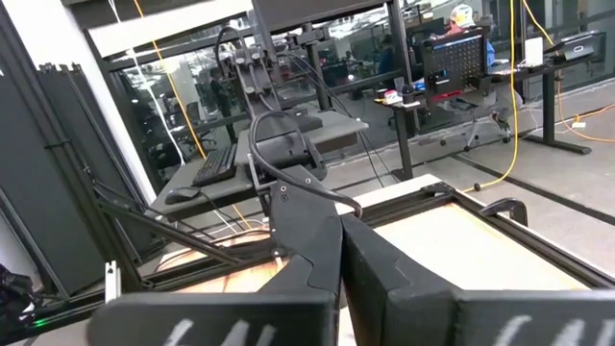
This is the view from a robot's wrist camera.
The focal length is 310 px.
range to pixel (167, 64)	3.22m
pixel (532, 281) → pixel (225, 138) length	3.35m
nearer of pixel (532, 281) and pixel (37, 24)	pixel (532, 281)
lens-to-pixel (491, 180) distance	2.48m
